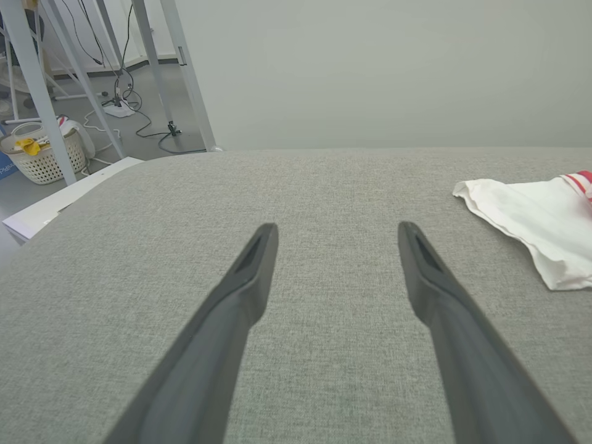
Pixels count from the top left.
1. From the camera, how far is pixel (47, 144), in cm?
About 102.3 cm
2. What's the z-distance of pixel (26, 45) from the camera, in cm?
About 72.7 cm
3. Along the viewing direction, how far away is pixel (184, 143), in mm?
About 1246 mm
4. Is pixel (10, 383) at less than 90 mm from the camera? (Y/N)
N
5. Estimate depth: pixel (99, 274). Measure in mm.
About 239 mm
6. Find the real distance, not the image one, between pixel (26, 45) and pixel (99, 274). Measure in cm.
About 83.5 cm
